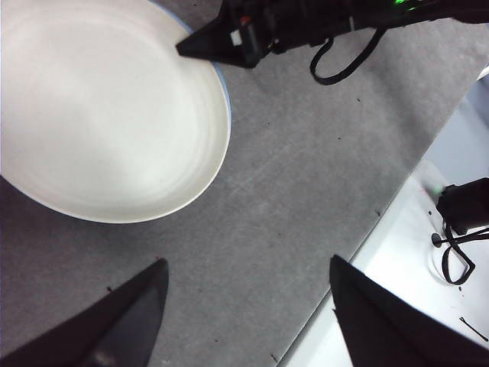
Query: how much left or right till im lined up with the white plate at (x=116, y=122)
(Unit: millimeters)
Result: 109 millimeters to the left
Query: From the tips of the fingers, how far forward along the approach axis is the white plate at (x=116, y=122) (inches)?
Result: 7.0 inches
